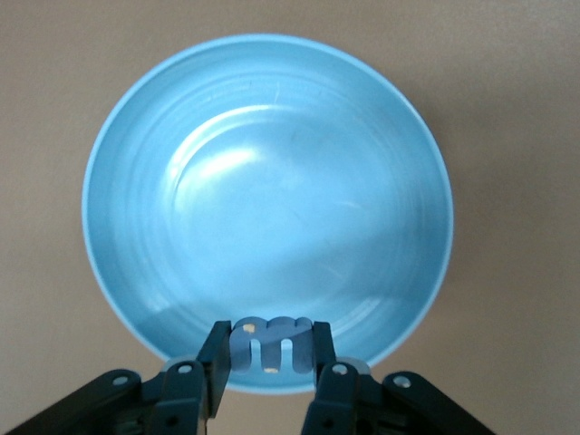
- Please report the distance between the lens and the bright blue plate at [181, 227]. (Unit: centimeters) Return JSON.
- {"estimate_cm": 21.1}
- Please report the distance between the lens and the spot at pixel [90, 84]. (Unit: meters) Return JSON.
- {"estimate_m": 0.198}
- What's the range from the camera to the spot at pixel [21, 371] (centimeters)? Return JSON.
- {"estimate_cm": 25.1}
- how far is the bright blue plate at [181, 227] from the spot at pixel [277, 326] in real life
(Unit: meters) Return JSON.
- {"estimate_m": 0.097}
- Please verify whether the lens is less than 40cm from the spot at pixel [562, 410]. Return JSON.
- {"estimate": true}
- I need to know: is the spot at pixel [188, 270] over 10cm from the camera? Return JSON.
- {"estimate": true}
